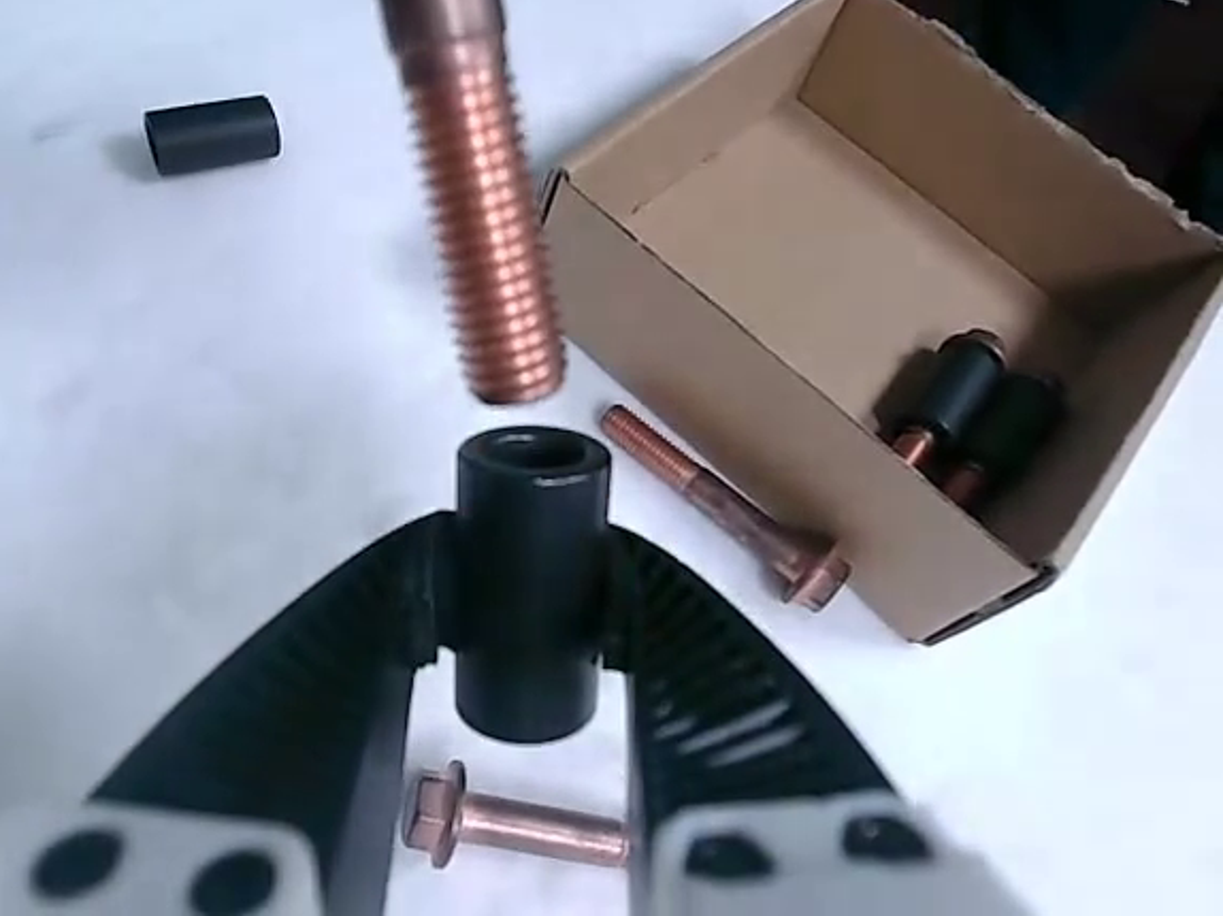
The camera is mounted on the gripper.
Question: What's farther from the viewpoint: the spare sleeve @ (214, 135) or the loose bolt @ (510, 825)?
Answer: the spare sleeve

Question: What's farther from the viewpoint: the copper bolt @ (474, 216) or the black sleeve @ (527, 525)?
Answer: the black sleeve

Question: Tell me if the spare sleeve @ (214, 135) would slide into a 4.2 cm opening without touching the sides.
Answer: yes

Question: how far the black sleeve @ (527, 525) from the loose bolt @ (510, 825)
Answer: roughly 11.3 cm

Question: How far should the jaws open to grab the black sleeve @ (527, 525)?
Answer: roughly 2.0 cm

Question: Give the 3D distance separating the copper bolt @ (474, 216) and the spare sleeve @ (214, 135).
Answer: roughly 20.6 cm

